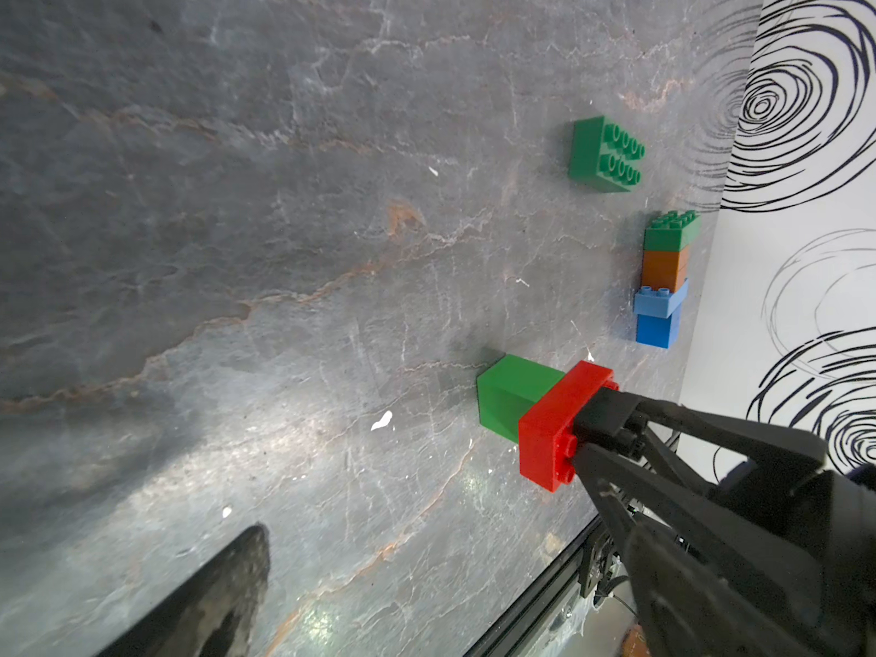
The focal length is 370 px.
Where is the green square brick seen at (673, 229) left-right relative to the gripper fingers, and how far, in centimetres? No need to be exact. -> About 21 centimetres right, I think.
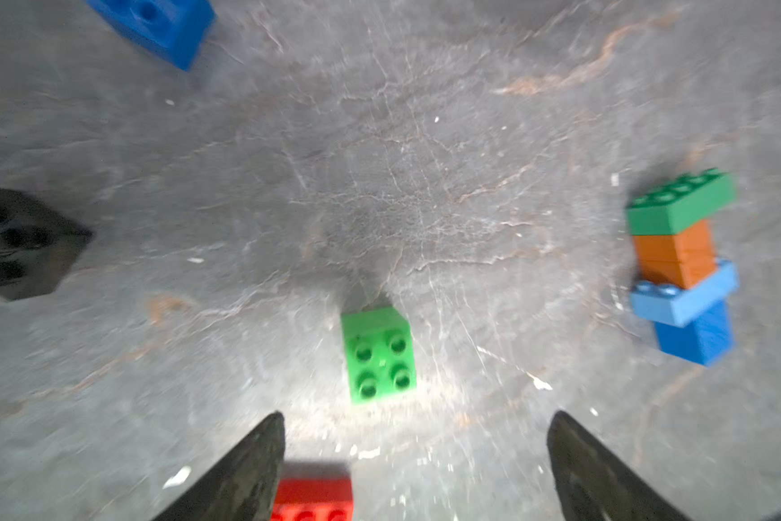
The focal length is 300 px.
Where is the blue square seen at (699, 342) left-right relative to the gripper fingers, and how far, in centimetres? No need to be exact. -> About 20 centimetres right, I think.
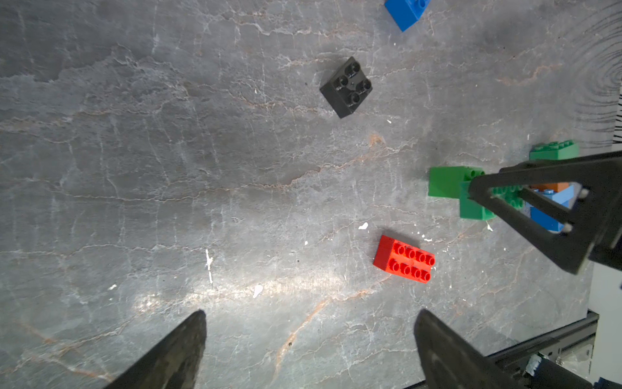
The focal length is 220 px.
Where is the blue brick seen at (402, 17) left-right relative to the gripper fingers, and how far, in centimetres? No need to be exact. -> About 9 centimetres right, I think.
